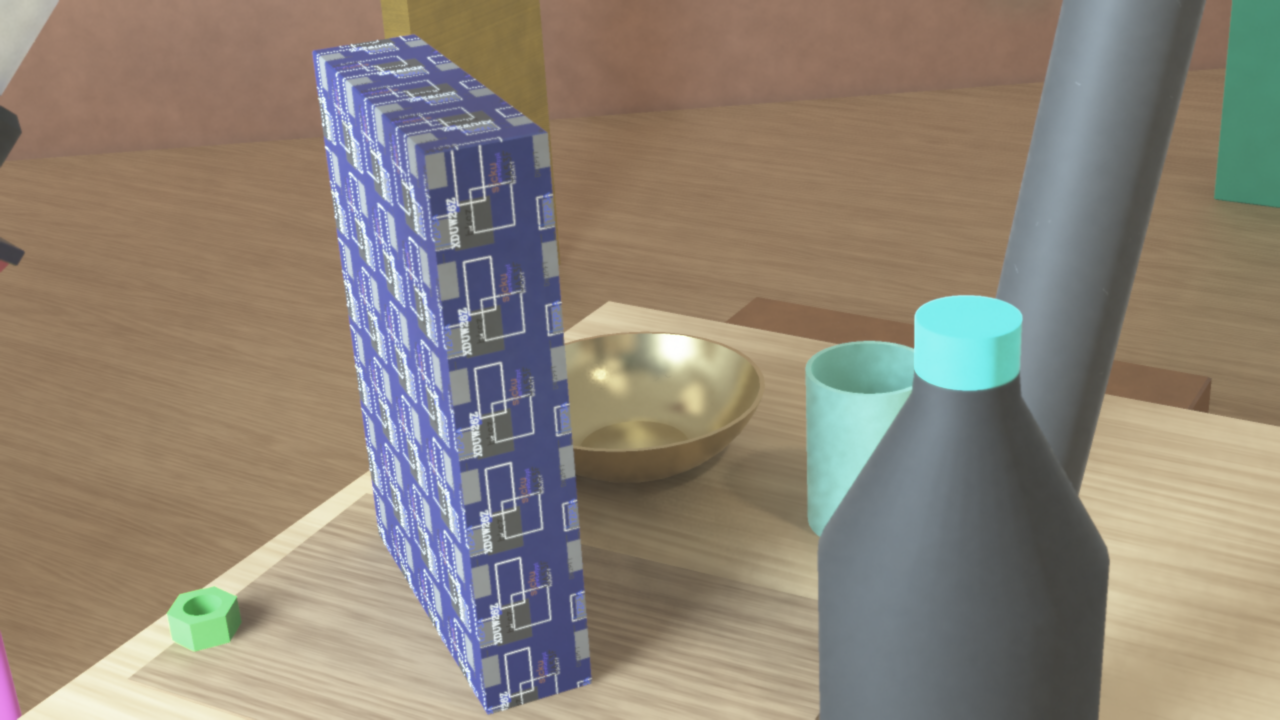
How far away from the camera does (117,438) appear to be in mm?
2914

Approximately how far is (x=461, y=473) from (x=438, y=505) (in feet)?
0.204

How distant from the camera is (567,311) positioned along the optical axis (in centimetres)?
329.1

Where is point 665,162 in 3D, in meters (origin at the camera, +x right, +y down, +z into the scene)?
(0.059, -0.458, 4.038)

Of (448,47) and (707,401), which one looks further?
(448,47)

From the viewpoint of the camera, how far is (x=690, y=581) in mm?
950

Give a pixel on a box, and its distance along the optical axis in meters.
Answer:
[460,358], 0.771 meters

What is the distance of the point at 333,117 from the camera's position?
34.53 inches

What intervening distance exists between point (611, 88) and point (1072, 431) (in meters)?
3.731

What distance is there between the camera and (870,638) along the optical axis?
51.1 centimetres

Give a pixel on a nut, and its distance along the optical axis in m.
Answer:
(204, 618), 0.912 m

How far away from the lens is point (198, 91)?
428.3 cm

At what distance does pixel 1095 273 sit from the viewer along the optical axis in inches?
26.76

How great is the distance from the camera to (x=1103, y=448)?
1.063 metres

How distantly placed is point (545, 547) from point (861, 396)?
0.677ft

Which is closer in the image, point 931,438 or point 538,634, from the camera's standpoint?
point 931,438

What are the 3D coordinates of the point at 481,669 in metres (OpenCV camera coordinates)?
(-0.077, 0.150, 0.842)

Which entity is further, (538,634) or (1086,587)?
(538,634)

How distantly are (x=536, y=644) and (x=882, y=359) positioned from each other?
27.7 cm
